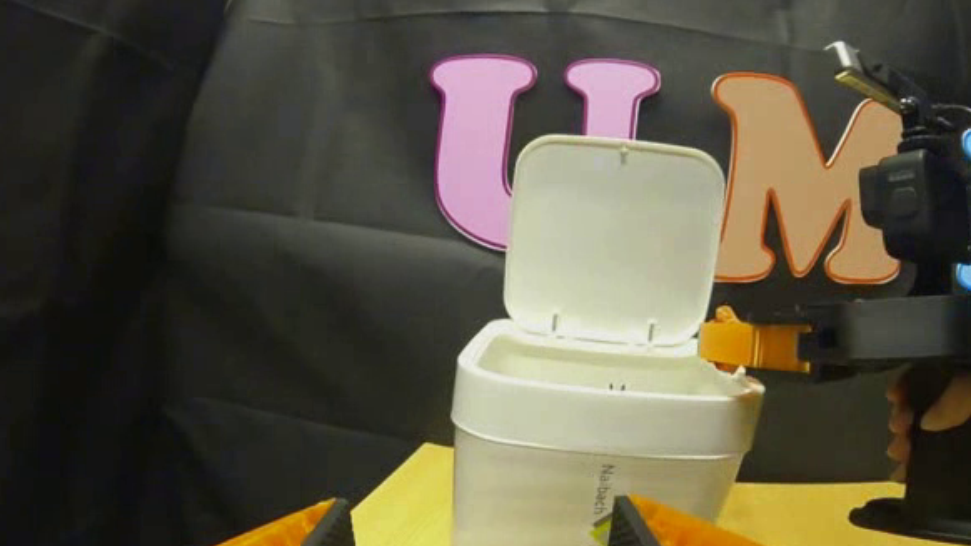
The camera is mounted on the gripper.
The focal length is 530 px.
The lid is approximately 191 mm in width.
